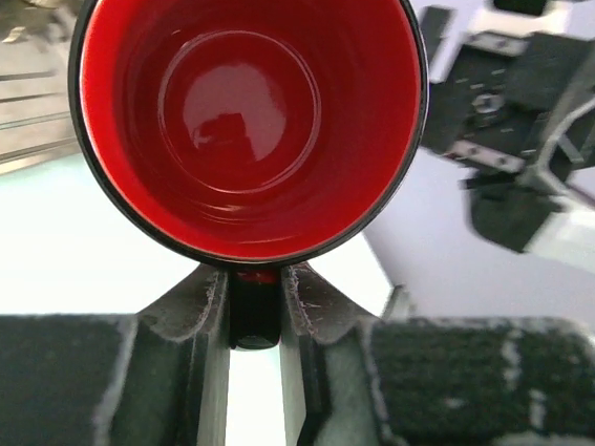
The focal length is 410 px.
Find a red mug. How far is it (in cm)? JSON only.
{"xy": [249, 78], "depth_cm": 14.7}
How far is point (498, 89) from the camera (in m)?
0.29
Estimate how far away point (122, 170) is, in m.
0.11
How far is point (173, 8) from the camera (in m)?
0.12
